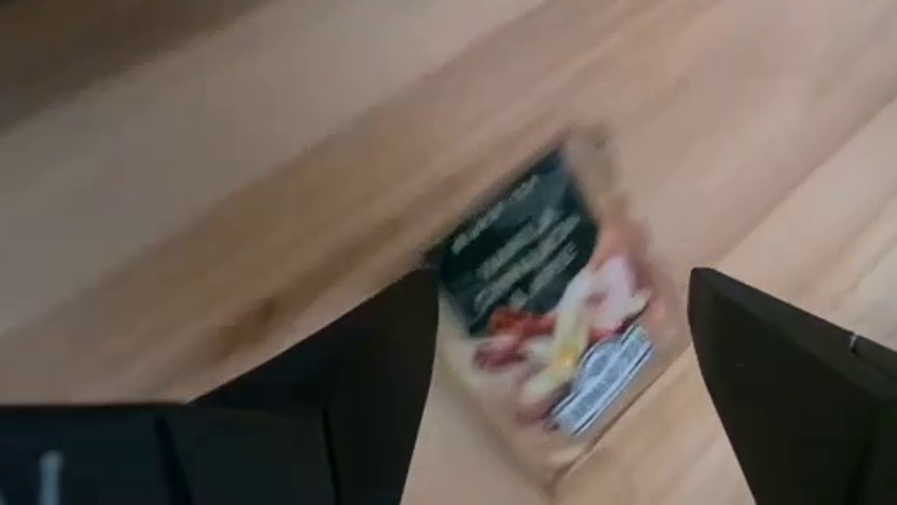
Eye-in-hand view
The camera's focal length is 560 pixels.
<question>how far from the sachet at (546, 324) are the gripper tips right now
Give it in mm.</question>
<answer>27</answer>
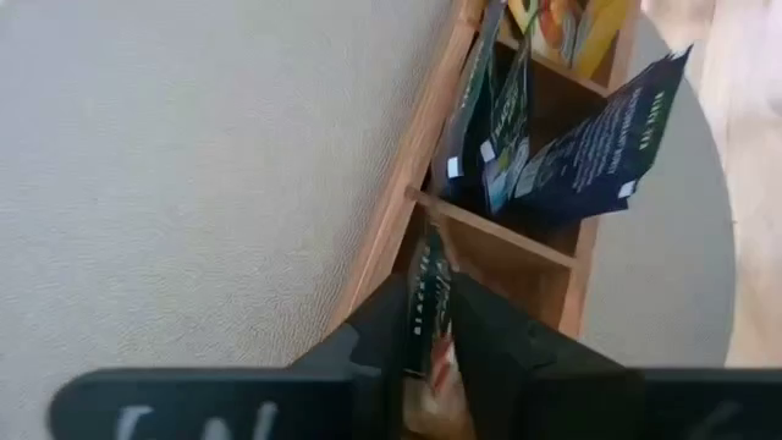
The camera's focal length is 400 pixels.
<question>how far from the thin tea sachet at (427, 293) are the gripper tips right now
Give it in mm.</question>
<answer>3</answer>
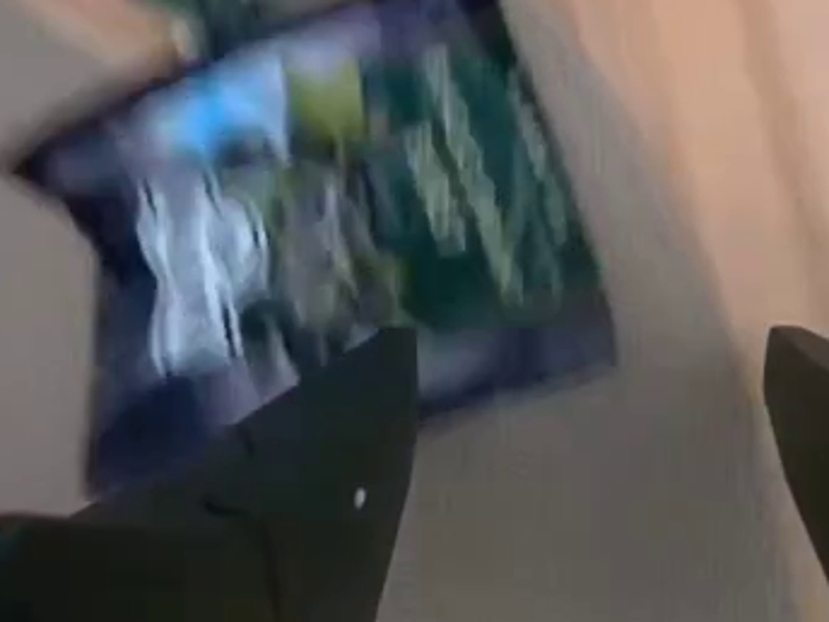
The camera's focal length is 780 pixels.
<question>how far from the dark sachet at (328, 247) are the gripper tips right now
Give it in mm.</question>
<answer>44</answer>
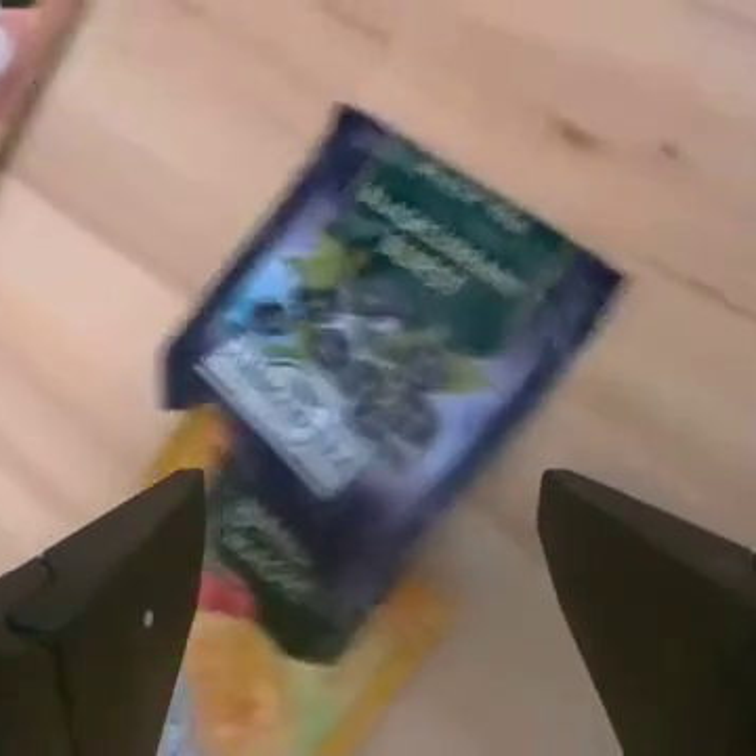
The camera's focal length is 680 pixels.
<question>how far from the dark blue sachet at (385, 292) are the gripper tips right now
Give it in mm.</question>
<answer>41</answer>
